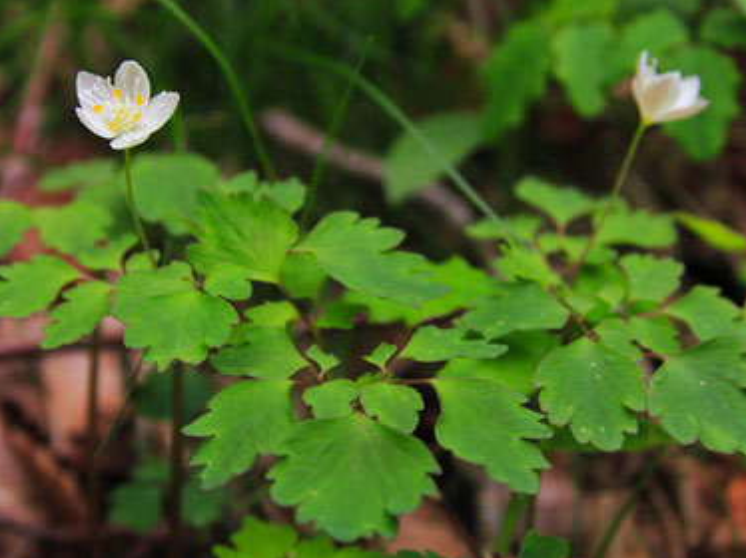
Looking at the picture, what's the actual width of the white flower seen at column 122, row 106? Use metres. Answer in JSON. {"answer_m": 0.015}
which one is more distant the flower stem seen at column 92, row 463 or the white flower seen at column 122, row 106
Answer in JSON. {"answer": "flower stem"}
